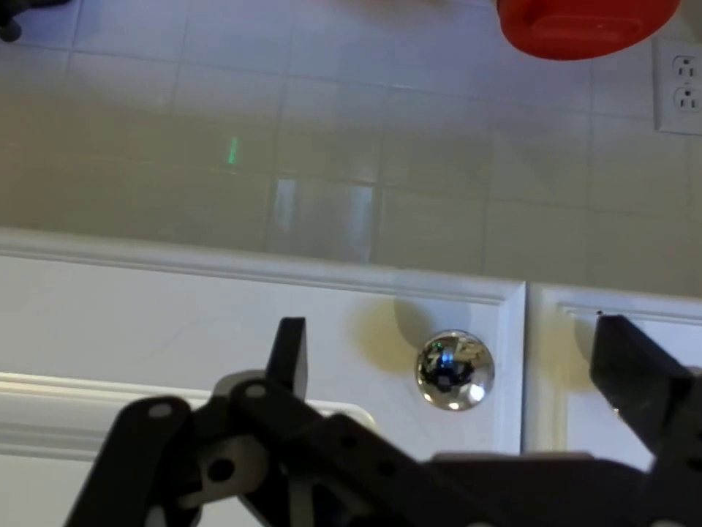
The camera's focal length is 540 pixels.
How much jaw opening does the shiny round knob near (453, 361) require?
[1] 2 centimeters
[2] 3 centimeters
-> [2] 3 centimeters
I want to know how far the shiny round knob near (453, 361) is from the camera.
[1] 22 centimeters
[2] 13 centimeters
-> [1] 22 centimeters
